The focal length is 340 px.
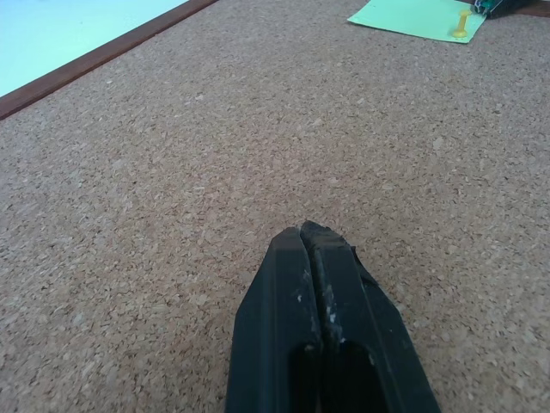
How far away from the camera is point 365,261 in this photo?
104mm

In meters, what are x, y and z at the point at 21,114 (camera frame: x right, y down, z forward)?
(-0.133, -0.050, 0.172)

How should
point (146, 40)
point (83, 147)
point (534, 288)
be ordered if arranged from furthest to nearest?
point (146, 40) → point (83, 147) → point (534, 288)

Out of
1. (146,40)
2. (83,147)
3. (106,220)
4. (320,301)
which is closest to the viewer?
(320,301)

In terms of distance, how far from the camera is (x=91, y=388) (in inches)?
3.41

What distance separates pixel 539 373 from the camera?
0.081 meters

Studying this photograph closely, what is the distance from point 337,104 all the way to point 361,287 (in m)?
0.109

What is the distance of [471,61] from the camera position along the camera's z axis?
170 millimetres

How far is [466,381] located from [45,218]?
0.477 ft

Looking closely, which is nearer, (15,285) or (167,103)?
(15,285)

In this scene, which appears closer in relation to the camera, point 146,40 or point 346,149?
point 346,149

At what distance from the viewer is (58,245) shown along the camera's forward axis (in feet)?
0.381

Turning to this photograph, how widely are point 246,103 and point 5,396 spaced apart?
13.6 cm

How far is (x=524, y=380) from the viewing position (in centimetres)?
8.0

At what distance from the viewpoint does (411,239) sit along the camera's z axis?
10.7cm

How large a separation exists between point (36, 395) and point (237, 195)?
82 millimetres

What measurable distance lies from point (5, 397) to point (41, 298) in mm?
27

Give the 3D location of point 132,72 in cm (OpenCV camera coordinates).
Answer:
(-8.1, -7.8, 18.9)

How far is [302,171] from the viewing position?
5.10 inches

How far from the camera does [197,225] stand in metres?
0.117

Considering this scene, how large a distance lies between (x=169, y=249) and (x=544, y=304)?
112 millimetres

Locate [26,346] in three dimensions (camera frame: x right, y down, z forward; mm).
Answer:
(-72, 40, 95)
